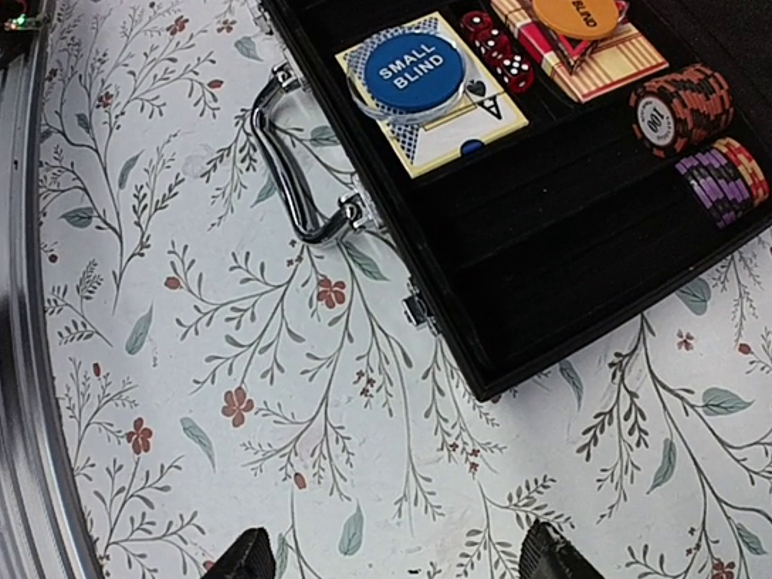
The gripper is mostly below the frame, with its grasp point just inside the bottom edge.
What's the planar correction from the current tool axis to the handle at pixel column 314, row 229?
left: 3.7 cm, up: 2.3 cm
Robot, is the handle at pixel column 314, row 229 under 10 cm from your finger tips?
no
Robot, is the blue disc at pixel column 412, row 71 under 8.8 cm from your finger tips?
no
